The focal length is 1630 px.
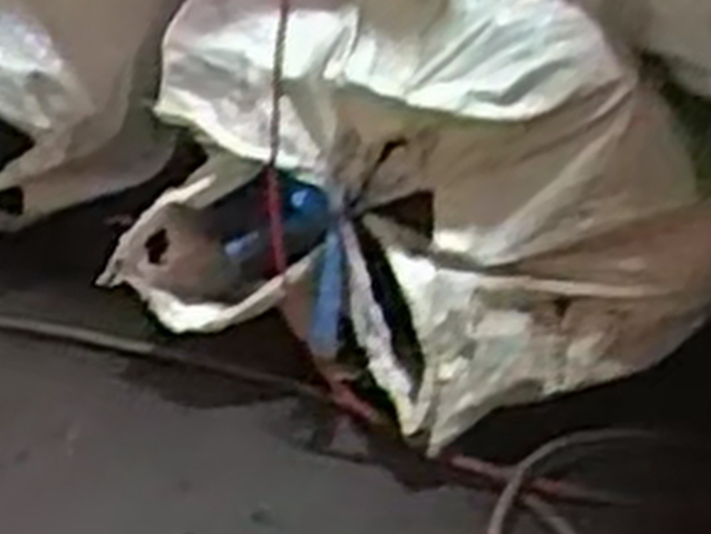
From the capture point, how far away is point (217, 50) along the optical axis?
39.06 inches

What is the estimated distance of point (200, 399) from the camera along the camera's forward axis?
109.7 cm

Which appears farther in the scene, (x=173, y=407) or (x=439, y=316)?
(x=173, y=407)

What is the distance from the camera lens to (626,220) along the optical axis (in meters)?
0.985

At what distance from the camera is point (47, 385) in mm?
1127

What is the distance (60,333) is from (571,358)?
0.374m

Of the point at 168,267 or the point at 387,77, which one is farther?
the point at 168,267

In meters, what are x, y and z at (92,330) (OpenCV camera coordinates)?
(-0.188, 0.045, 1.153)

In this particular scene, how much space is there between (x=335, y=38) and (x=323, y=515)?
0.285m

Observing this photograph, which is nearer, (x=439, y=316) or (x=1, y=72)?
(x=439, y=316)

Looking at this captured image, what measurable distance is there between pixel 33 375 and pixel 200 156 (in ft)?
0.741

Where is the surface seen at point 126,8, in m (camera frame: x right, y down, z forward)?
(-0.170, -0.192, 1.211)

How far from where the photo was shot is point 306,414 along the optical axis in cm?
107.7

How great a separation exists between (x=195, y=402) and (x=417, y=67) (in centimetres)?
28.7

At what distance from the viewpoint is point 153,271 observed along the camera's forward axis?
1.079 meters

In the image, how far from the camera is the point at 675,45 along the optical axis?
2.952 ft

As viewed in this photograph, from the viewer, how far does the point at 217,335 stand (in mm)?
1086

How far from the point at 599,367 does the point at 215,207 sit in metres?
0.261

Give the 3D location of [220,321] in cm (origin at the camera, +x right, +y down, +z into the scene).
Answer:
(-9.0, 3.6, 107.8)

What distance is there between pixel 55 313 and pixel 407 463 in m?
0.315

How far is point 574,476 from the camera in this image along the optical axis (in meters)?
1.007
